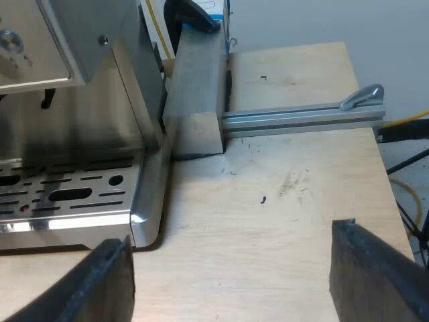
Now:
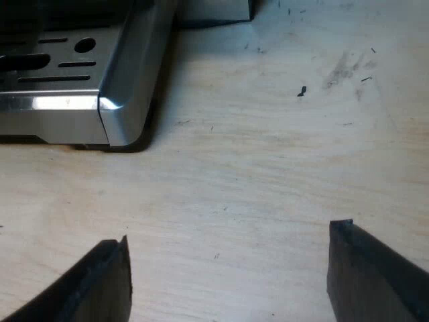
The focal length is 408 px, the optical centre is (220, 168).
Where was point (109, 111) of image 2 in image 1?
[137, 224]
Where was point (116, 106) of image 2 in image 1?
[142, 220]
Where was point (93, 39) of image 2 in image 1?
[121, 176]
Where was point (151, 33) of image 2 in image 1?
[159, 169]
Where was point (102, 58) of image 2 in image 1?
[129, 188]
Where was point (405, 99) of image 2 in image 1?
[329, 202]
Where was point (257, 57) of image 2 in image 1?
[231, 178]
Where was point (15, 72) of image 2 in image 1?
[67, 201]
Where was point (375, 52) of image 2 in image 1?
[308, 171]
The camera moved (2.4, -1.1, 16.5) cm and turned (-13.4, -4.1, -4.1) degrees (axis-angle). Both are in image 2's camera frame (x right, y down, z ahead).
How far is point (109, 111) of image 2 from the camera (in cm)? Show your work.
Match in image 1: (137, 224)
Lens distortion: small
Without the rotation = (137, 224) rotated by (13.4, 4.1, 4.1) degrees = (167, 123)
Disparity in x = 167 - 109 = 58 px
Pixels from centre = 167 - 220 = -53 px
Depth = (focal length × move right - pixels from centre × move ahead) / disparity = (408 × 2.4 - (-53) × 16.5) / 58 = (979.2 - (-874.5)) / 58 = 1853.7 / 58 = 32.0 cm
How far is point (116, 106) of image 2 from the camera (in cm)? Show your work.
Match in image 1: (142, 220)
Lens distortion: small
Without the rotation = (142, 220) rotated by (13.4, 4.1, 4.1) degrees = (172, 120)
Disparity in x = 172 - 116 = 56 px
Pixels from centre = 172 - 220 = -48 px
Depth = (focal length × move right - pixels from centre × move ahead) / disparity = (408 × 2.4 - (-48) × 16.5) / 56 = (979.2 - (-792)) / 56 = 1771.2 / 56 = 31.6 cm
